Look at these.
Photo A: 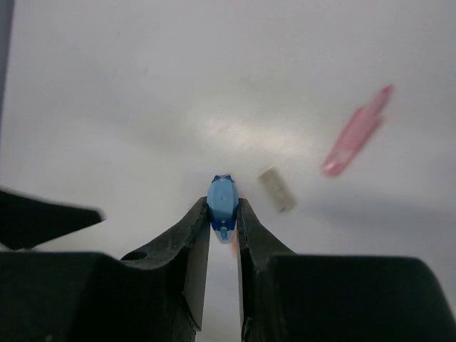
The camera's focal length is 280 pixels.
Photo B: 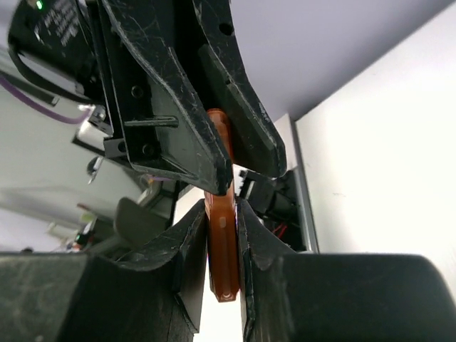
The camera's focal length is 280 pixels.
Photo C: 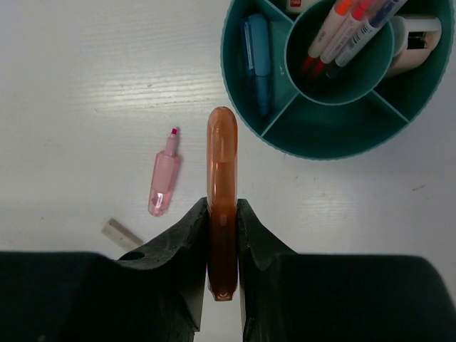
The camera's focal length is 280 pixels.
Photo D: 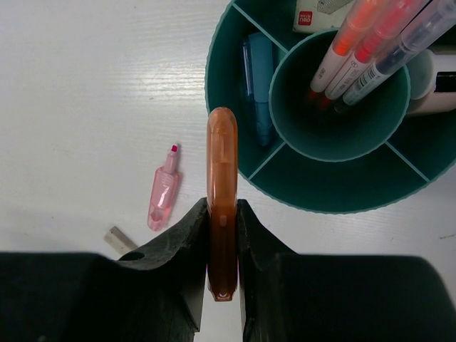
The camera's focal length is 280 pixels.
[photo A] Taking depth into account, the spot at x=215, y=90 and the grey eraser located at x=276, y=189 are 159 mm apart.
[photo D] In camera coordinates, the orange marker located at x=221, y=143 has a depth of 115 mm.
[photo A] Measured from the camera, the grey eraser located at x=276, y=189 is 348 mm away.
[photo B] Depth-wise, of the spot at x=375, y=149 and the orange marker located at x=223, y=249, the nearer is the orange marker located at x=223, y=249.
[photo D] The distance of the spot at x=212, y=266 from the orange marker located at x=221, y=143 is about 52 mm.
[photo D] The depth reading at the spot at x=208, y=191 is 119 mm.
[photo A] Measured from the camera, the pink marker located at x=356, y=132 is 307 mm away.
